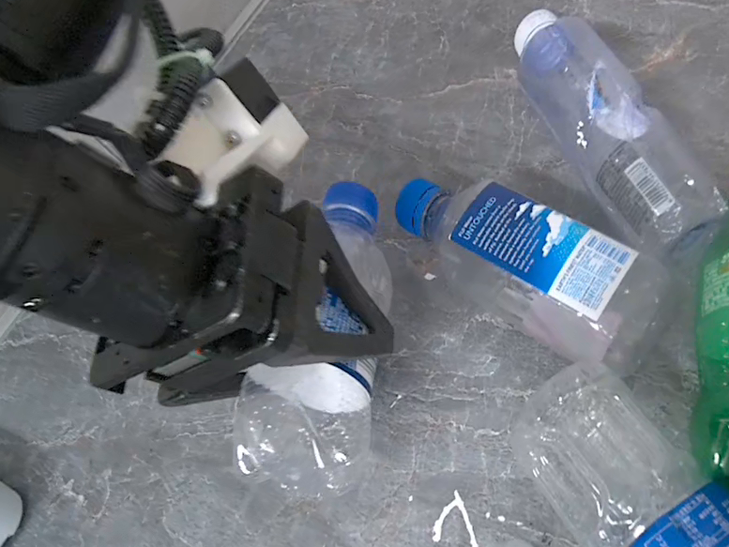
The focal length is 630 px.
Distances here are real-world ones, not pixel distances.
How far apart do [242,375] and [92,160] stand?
99 millimetres

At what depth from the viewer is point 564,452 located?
251mm

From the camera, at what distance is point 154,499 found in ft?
1.306

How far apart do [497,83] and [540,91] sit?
0.234ft

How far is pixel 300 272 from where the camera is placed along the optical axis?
271 mm

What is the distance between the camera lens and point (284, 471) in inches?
14.57

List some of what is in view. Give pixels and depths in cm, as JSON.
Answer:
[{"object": "blue-capped bottle", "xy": [301, 432], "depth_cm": 37.7}]

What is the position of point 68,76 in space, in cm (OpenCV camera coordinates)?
(-8.3, -5.4, 22.3)

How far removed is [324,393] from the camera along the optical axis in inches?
12.65

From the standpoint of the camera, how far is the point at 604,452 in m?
0.243

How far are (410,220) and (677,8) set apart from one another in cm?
23.7

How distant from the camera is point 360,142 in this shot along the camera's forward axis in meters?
0.468

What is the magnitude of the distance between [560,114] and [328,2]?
26.5 cm

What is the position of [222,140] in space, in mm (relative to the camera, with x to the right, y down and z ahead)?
(-54, -50, 292)

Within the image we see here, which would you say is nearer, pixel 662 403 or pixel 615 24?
pixel 662 403

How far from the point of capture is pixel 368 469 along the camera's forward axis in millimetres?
349

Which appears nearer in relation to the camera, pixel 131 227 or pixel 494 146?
pixel 131 227

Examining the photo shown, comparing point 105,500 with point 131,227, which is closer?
point 131,227
